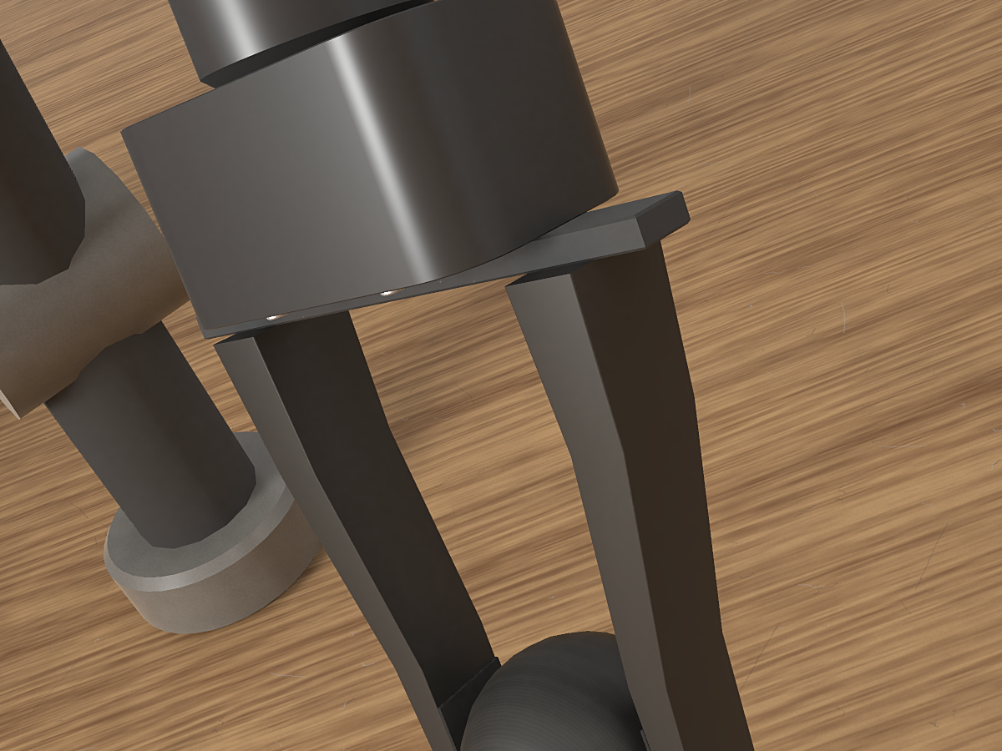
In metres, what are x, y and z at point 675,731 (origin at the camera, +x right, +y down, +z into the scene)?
(0.033, 0.068, 0.246)

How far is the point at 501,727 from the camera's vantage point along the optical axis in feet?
0.874

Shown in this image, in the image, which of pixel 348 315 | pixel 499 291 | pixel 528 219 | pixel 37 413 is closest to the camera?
pixel 528 219

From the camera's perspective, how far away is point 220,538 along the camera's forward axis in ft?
1.729

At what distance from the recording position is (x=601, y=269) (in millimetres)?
220

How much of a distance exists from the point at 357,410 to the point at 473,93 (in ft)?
0.328

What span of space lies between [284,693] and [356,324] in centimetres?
24.5

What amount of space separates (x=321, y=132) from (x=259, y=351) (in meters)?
0.071

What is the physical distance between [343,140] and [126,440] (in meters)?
0.313

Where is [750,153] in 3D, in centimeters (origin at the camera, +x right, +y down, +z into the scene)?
(13.2, -11.7, 68.3)

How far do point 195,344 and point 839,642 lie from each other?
43.5 centimetres

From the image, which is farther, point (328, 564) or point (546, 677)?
point (328, 564)

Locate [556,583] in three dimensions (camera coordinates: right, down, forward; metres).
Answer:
(0.021, 0.079, 0.491)

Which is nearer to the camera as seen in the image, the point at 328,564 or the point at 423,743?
the point at 423,743

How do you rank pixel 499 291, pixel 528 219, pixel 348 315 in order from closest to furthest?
pixel 528 219, pixel 348 315, pixel 499 291

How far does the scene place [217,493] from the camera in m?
0.527

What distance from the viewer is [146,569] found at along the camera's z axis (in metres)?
0.528

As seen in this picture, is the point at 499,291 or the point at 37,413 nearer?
the point at 499,291

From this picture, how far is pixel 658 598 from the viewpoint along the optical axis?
0.237 m

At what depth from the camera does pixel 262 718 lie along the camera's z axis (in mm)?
490

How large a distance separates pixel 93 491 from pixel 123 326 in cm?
20.6

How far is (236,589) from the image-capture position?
1.720 feet

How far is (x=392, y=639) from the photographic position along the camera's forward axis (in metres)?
0.291
